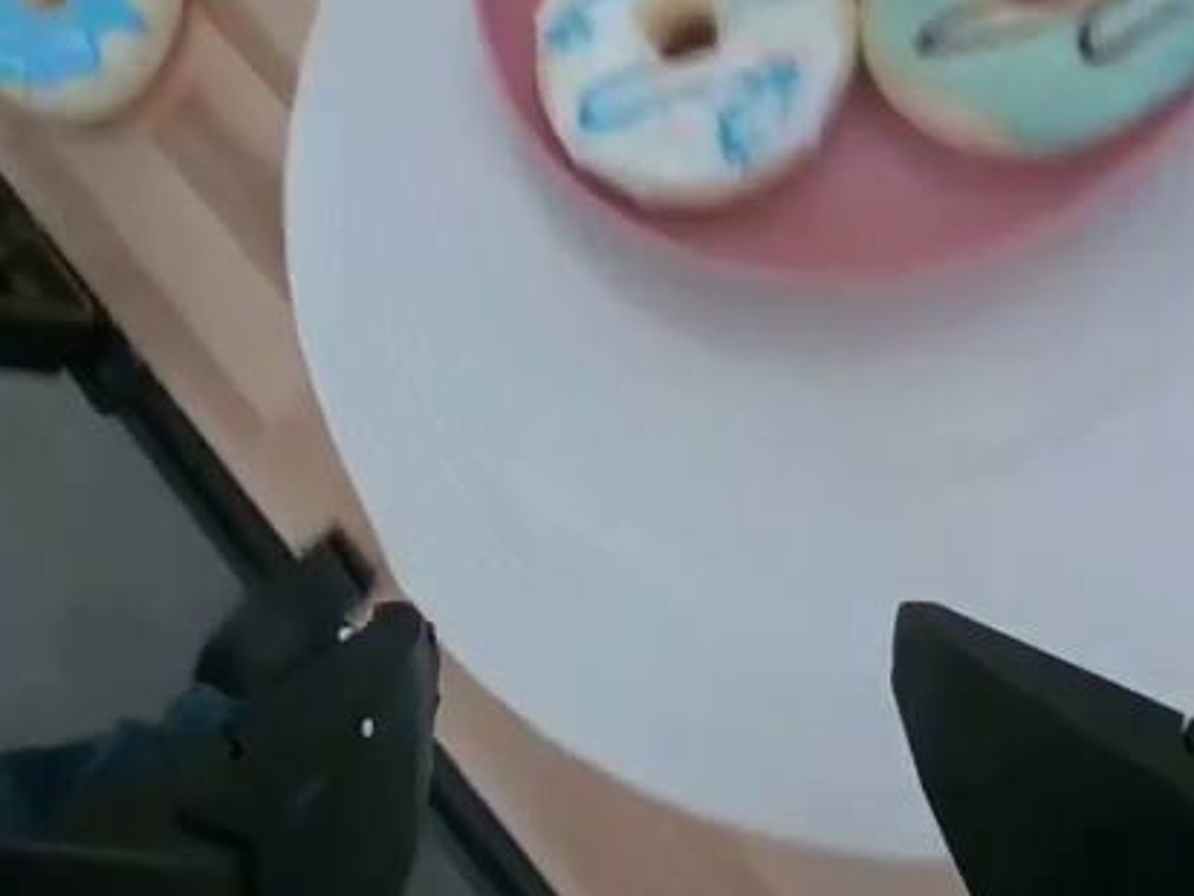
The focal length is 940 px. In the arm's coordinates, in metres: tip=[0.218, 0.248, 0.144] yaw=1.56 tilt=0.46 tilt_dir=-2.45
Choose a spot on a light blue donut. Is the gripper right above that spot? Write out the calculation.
Light blue donut: pixel (1059, 76)
Spot straight below the gripper: (790, 540)
Error right in the image ≈ 0.061 m
Error up in the image ≈ 0.106 m
Image right, in the arm's axes = (cos(yaw), sin(yaw)) = (cos(1.56), sin(1.56)) = (0.011, 1.000)
Image up, in the arm's axes = (-sin(yaw), cos(yaw)) = (-1.000, 0.011)
Move = error right × image right + error up × image up = 0.061 × (0.011, 1.000) + 0.106 × (-1.000, 0.011) = (-0.105, 0.062) m
Goal = tip + move = (0.218, 0.248) + (-0.105, 0.062) = (0.113, 0.310) m
Distance to move = √((-0.105)² + 0.062²) = 0.122 m
Lined up (within 0.02 m)? 0.122 ≥ 0.02, so no
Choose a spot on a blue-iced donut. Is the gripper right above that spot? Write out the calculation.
Blue-iced donut: pixel (70, 13)
Spot straight below the gripper: (790, 540)
Error right in the image ≈ -0.228 m
Error up in the image ≈ 0.169 m
Image right, in the arm's axes = (cos(yaw), sin(yaw)) = (cos(1.56), sin(1.56)) = (0.011, 1.000)
Image up, in the arm's axes = (-sin(yaw), cos(yaw)) = (-1.000, 0.011)
Move = error right × image right + error up × image up = -0.228 × (0.011, 1.000) + 0.169 × (-1.000, 0.011) = (-0.172, -0.226) m
Goal = tip + move = (0.218, 0.248) + (-0.172, -0.226) = (0.046, 0.022) m
Distance to move = √((-0.172)² + (-0.226)²) = 0.284 m
Lined up (within 0.02 m)? 0.284 ≥ 0.02, so no
